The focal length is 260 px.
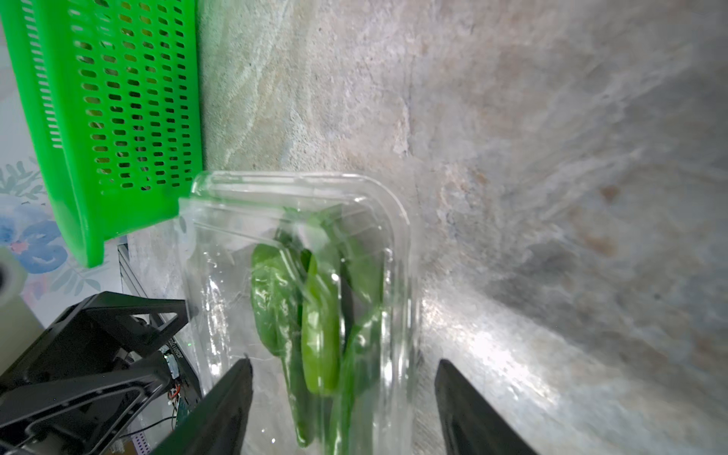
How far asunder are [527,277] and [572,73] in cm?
7.1

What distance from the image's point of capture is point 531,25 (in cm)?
9.2

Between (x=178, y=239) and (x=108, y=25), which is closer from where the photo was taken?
(x=108, y=25)

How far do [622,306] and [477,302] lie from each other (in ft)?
0.154

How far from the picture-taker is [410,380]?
14.7 centimetres

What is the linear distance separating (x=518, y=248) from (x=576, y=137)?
0.042 m

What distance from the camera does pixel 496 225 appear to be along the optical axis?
0.357 feet

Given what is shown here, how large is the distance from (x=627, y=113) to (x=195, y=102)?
282 mm

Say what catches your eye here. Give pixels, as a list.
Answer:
- container [298,189]

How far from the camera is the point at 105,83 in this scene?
0.171 metres

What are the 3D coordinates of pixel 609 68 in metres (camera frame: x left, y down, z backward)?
(-0.084, -0.048, -0.082)

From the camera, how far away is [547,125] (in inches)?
3.69

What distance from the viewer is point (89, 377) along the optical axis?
15.3 cm

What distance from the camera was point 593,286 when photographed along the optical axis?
0.305 feet

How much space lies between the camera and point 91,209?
0.574 feet

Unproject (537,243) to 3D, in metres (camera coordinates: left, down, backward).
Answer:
(-0.075, 0.006, -0.101)

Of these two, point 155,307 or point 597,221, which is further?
point 155,307

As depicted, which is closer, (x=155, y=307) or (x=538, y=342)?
(x=538, y=342)
